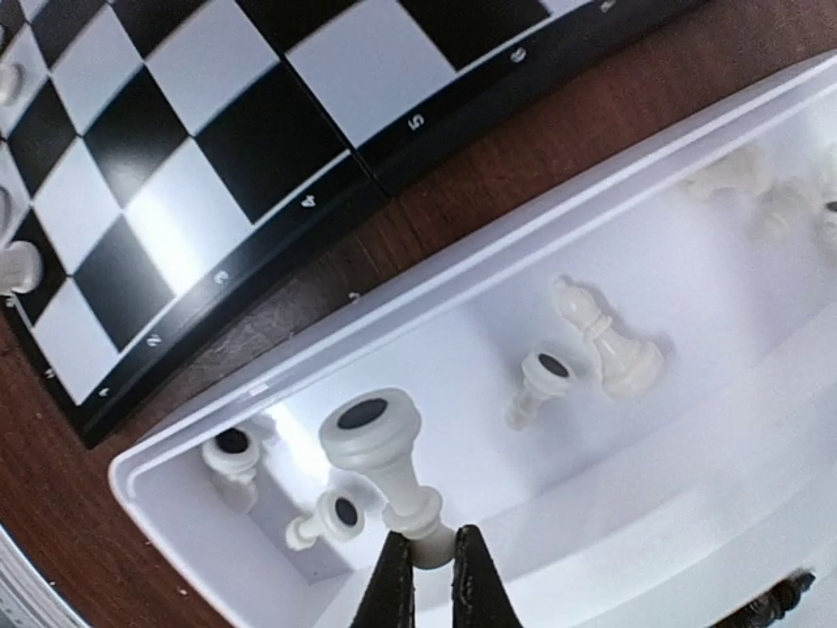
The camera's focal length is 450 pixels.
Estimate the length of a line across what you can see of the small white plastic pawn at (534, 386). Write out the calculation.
Physical size: about 2.3 cm
Opposite edges: (507, 414), (560, 361)
Size in the image = sqrt((560 - 507)^2 + (414 - 361)^2) = 75 px
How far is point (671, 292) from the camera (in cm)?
12.2
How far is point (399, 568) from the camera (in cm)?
7.3
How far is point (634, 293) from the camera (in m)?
0.122
